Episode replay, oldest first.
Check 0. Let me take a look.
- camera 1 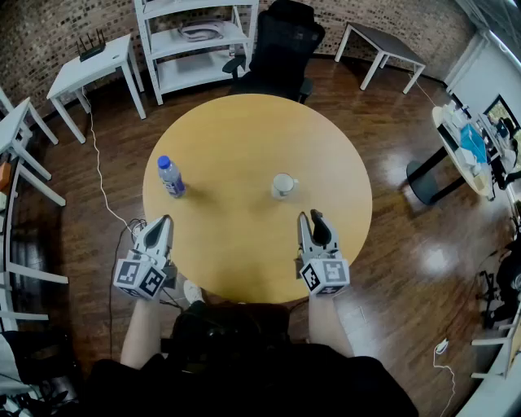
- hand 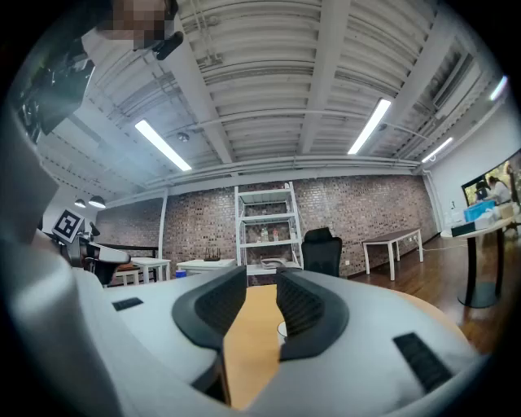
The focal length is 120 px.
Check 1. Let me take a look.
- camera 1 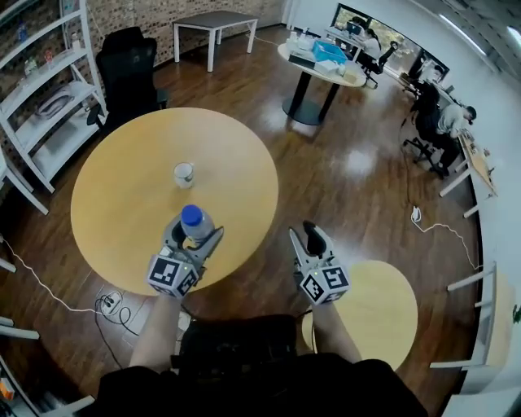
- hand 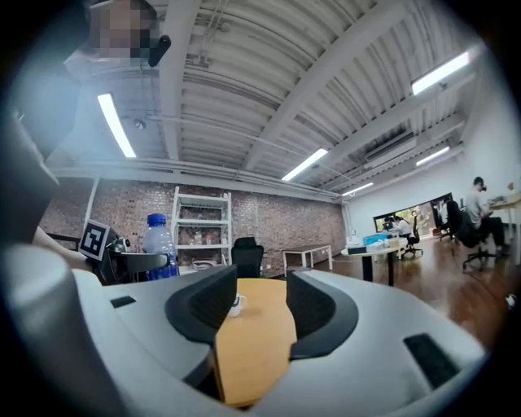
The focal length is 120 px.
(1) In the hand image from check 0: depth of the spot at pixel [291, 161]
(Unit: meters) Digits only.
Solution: 2.42
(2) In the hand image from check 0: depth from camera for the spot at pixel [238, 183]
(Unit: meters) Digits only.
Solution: 2.79
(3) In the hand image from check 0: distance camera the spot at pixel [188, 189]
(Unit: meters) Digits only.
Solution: 2.86
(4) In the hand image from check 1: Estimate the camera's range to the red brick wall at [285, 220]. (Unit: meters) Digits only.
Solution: 3.53
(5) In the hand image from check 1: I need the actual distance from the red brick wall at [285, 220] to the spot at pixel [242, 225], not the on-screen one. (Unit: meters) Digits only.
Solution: 1.33
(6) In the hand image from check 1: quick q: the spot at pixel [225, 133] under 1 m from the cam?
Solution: No
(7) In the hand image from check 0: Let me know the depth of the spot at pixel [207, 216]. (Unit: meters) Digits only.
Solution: 2.61
